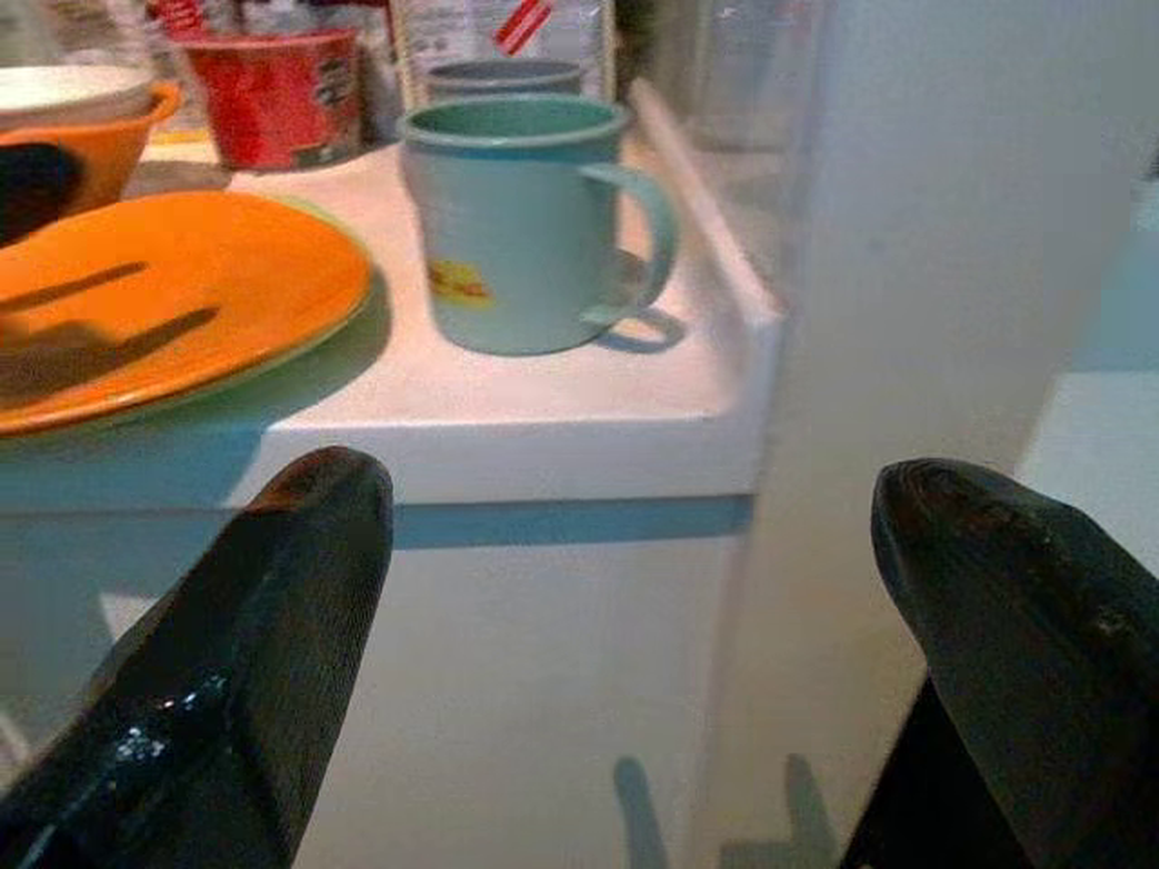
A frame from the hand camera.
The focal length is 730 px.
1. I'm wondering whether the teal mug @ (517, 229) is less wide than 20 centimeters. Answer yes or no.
yes
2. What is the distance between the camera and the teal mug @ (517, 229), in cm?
24.9 centimeters
